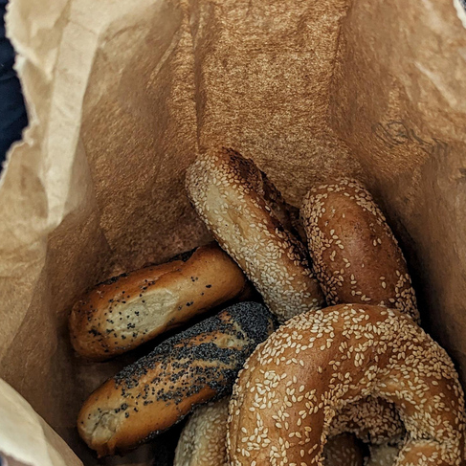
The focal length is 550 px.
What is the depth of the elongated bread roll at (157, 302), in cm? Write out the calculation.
Opposite edges: (69, 340), (231, 259)
Actual size ≈ 9.0 cm
Size in the image = √((231 − 69)² + (340 − 259)²) = 181 px
Depth = focal length × actual size / size in the image = 550 × 9.0 / 181 = 27.3 cm
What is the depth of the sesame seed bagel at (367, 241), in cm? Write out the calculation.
Opposite edges: (313, 187), (418, 323)
Actual size ≈ 8.3 cm
Size in the image = √((418 − 313)² + (323 − 187)²) = 172 px
Depth = focal length × actual size / size in the image = 550 × 8.3 / 172 = 26.5 cm
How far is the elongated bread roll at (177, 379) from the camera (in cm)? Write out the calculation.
Opposite edges: (79, 437), (274, 321)
Actual size ≈ 10.9 cm
Size in the image = √((274 − 79)² + (437 − 321)²) = 227 px
Depth = focal length × actual size / size in the image = 550 × 10.9 / 227 = 26.4 cm
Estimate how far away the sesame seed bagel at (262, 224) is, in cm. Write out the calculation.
Opposite edges: (201, 153), (316, 309)
Actual size ≈ 9.7 cm
Size in the image = √((316 − 201)² + (309 − 153)²) = 194 px
Depth = focal length × actual size / size in the image = 550 × 9.7 / 194 = 27.5 cm
